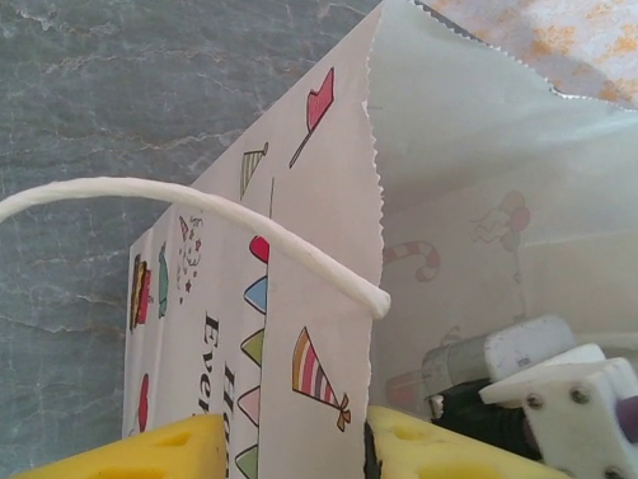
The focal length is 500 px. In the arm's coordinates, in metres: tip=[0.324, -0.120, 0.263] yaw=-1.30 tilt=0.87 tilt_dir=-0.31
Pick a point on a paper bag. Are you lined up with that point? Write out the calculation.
Paper bag: pixel (500, 182)
Spot straight below the gripper: (289, 435)
Error right in the image ≈ 0.116 m
Error up in the image ≈ 0.082 m
Image right, in the arm's axes = (cos(yaw), sin(yaw)) = (cos(-1.30), sin(-1.30)) = (0.267, -0.964)
Image up, in the arm's axes = (-sin(yaw), cos(yaw)) = (0.964, 0.267)
Move = error right * image right + error up * image up = 0.116 * (0.267, -0.964) + 0.082 * (0.964, 0.267) = (0.110, -0.090) m
Goal = tip + move = (0.324, -0.120) + (0.110, -0.090) = (0.434, -0.210) m
Distance to move = sqrt(0.110^2 + (-0.090)^2) = 0.142 m
Lined up (within 0.02 m)? 0.142 >= 0.02, so no
